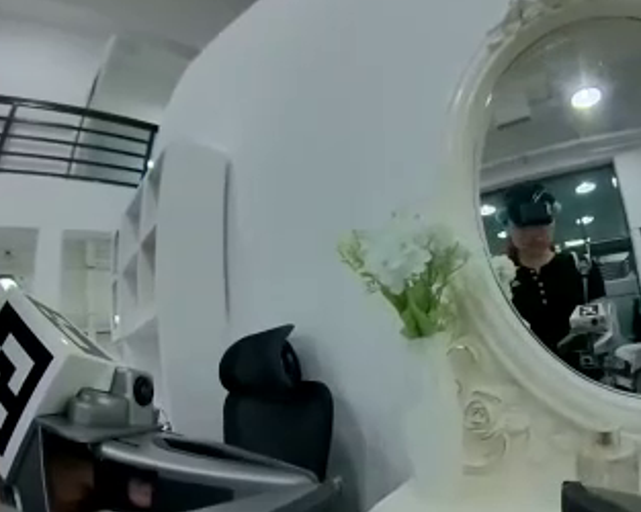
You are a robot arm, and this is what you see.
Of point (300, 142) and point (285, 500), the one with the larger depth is point (300, 142).
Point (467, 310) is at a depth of 0.366 m.
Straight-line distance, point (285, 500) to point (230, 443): 0.924 m.
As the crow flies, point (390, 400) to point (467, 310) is 0.283 m.
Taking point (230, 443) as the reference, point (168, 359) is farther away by 0.156 m.
